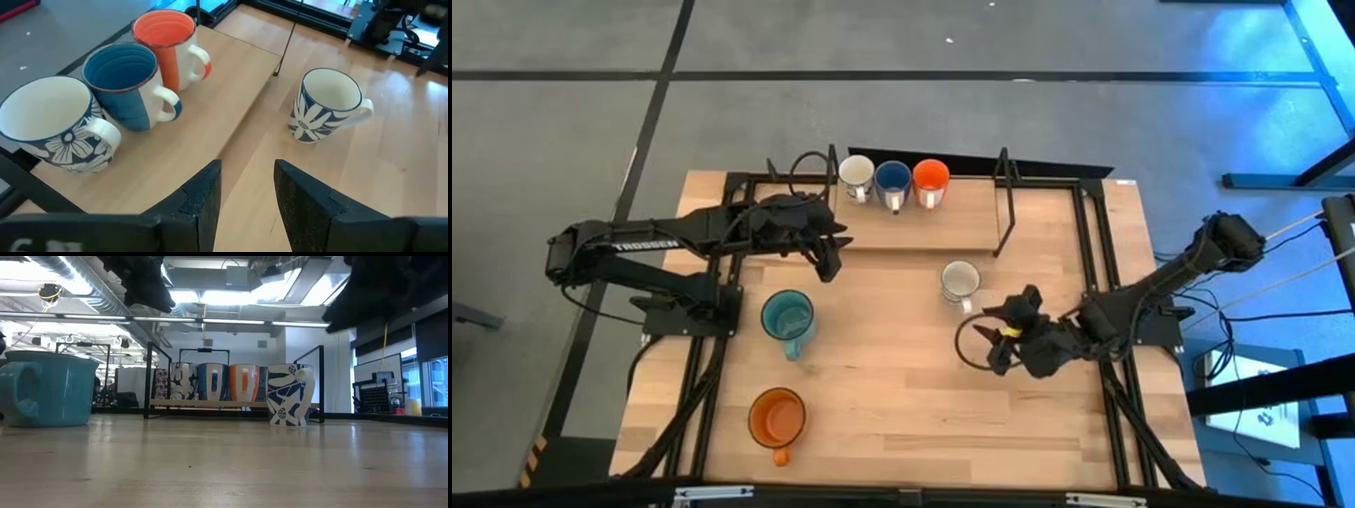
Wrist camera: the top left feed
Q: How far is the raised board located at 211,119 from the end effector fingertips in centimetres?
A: 25.4
